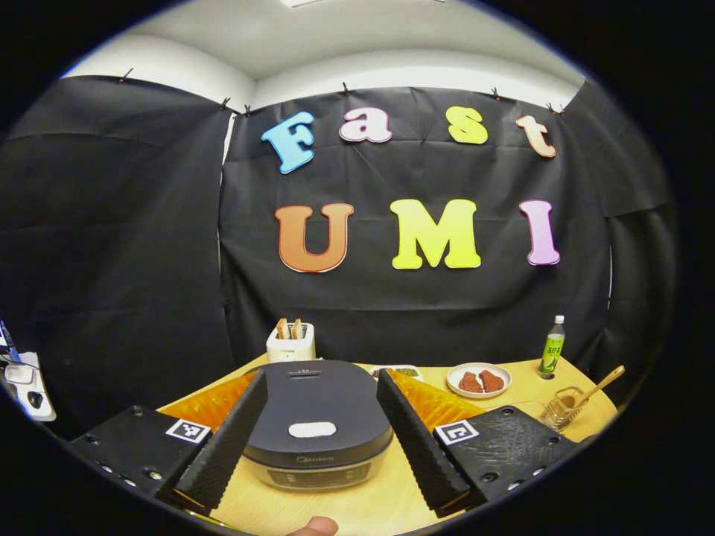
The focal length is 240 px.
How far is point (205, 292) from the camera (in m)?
0.885
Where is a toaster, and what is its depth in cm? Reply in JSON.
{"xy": [291, 342], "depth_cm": 56.2}
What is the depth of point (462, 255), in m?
0.789
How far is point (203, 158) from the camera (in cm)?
84.4
